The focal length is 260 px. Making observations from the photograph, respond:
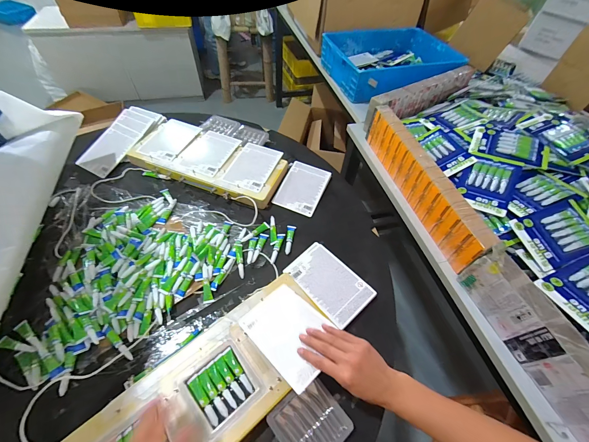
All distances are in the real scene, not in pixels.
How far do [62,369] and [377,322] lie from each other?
0.587 m

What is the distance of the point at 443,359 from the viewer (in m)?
1.267

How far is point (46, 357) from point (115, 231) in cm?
25.6

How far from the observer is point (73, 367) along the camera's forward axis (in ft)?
1.509

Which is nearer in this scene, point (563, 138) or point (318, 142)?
point (563, 138)

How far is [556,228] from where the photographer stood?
55.0 centimetres

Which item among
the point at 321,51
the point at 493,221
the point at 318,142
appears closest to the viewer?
the point at 493,221

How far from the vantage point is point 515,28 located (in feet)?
3.437

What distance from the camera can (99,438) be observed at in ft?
1.258

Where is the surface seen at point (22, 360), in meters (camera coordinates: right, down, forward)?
(-0.473, 0.242, 0.459)

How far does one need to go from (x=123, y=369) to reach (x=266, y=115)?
7.567 ft

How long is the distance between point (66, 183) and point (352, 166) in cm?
88.7

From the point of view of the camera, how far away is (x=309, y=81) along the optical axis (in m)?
2.336

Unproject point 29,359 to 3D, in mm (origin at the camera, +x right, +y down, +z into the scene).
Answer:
(-461, 240, 459)

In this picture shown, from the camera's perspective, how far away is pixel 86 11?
1.738 meters

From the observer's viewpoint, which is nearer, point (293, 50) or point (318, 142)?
point (318, 142)

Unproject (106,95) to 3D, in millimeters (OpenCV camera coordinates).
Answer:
(-1511, -1002, 2117)

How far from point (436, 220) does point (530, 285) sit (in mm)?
220

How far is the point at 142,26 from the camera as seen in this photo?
183.5 centimetres

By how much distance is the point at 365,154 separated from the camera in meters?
0.872

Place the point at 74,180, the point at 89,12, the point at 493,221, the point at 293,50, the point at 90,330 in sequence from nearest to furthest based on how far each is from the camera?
the point at 90,330 → the point at 493,221 → the point at 74,180 → the point at 89,12 → the point at 293,50

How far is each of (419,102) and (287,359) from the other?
94.2 cm

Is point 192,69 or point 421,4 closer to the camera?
point 421,4
